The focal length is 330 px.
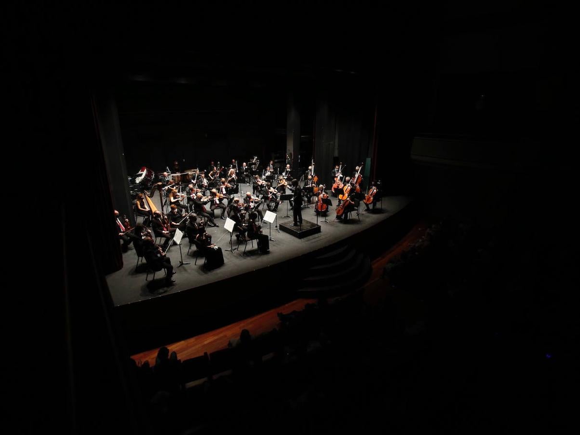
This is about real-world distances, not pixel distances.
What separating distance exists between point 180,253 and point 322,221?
4.11m

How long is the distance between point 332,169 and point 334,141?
1118 mm

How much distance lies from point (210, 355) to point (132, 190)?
9883mm

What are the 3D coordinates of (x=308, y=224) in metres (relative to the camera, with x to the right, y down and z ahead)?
(0.50, 0.17, 8.94)

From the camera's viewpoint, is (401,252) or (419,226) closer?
(401,252)

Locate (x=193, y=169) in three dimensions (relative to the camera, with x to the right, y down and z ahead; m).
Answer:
(-4.48, -2.23, 15.25)

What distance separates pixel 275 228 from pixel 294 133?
6.42 meters

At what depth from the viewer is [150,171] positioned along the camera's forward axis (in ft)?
38.8

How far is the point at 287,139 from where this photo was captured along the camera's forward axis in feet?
47.1

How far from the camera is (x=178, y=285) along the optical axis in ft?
19.4

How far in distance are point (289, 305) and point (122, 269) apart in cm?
347

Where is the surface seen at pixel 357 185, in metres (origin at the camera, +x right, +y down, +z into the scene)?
(2.25, -1.05, 11.10)

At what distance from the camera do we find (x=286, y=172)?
12120 millimetres

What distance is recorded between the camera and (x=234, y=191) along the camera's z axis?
1147 cm

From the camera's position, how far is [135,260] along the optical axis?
7.10 metres

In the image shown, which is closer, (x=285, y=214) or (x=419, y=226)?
(x=285, y=214)

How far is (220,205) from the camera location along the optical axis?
9369 millimetres

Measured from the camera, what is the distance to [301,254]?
23.8ft

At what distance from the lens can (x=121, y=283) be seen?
6017 millimetres

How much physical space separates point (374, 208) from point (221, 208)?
15.7ft
